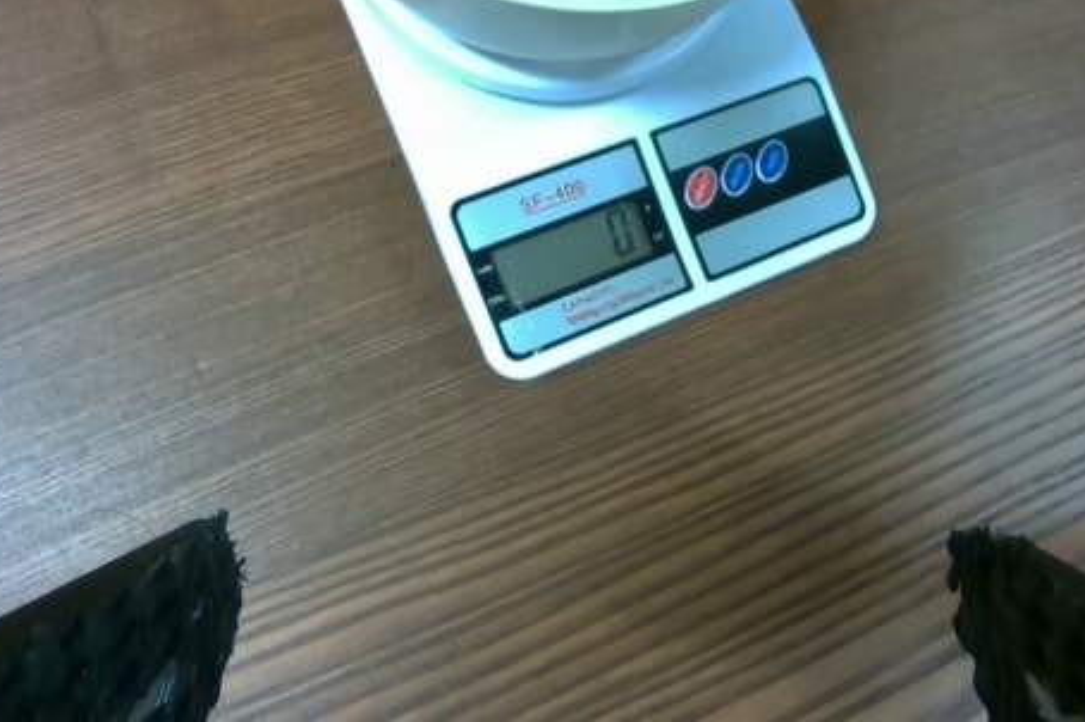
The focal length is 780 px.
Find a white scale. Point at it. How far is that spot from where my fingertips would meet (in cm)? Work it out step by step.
Where the fingertips would meet: at (607, 568), depth ≈ 9.5 cm
White scale: at (639, 182), depth ≈ 26.3 cm
Forward = object depth - fingertip depth = 26.3 - 9.5 = 16.8 cm
Right of the fingertips ≈ 0.9 cm
Down from the fingertips ≈ -7.1 cm
Distance = √(forward² + right² + down²) = √(16.8² + 0.9² + (-7.1)²) = 18.3 cm
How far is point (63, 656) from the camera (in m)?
0.067
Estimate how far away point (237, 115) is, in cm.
26.4
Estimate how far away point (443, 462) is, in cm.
25.7
